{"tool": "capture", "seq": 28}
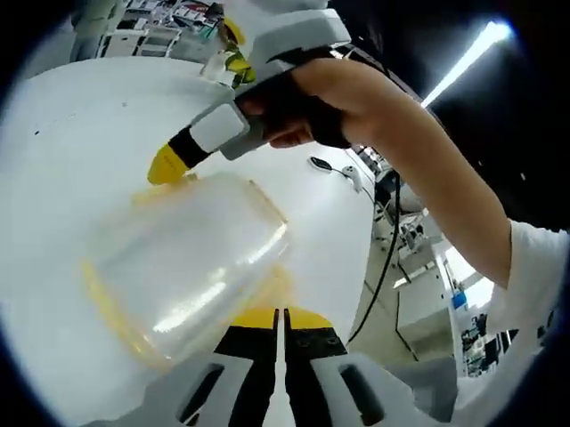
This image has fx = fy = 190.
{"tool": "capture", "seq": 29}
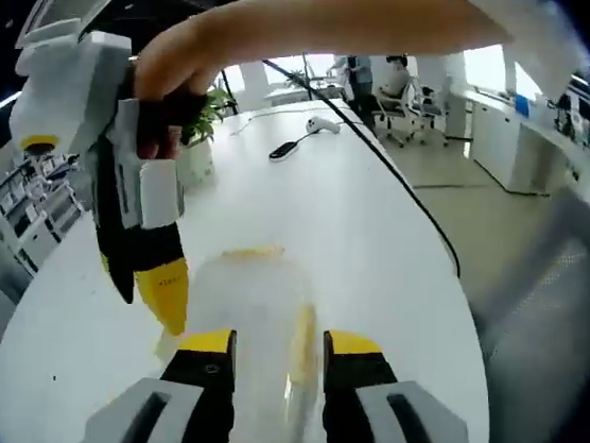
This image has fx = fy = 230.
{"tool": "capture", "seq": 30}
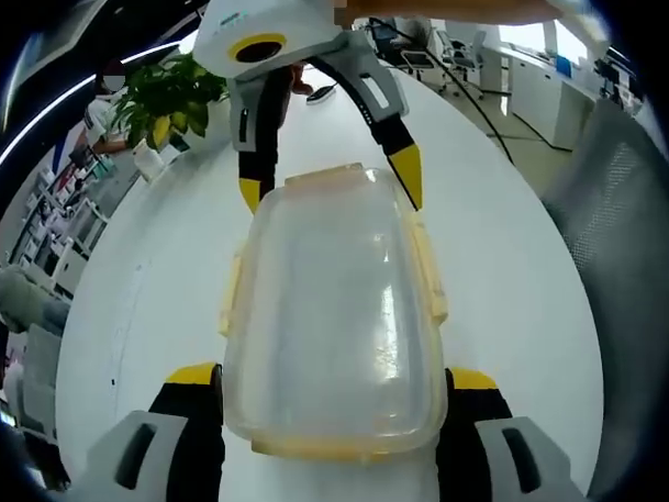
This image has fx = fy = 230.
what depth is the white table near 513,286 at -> roughly 6.0 in
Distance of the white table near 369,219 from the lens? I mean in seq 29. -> roughly 13.2 in
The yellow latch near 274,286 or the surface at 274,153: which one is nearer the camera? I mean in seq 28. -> the yellow latch near 274,286
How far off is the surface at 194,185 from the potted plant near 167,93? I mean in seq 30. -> roughly 9.2 in
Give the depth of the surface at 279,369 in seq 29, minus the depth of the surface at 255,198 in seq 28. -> -4.9 in
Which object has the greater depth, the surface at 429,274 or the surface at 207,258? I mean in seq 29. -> the surface at 207,258
